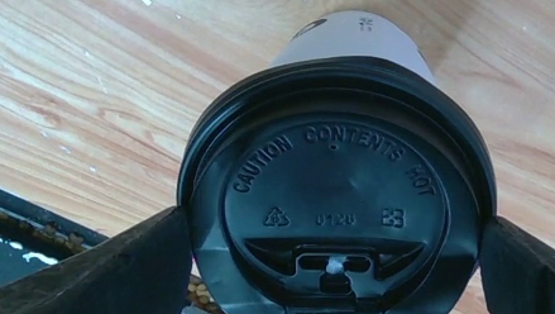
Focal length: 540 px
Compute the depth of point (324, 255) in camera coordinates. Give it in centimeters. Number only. 14.4
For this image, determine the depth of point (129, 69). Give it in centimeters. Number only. 26.4
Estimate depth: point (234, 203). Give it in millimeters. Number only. 143
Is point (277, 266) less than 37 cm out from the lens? Yep.
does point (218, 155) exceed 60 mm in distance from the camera Yep.
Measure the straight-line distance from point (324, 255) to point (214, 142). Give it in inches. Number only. 1.6
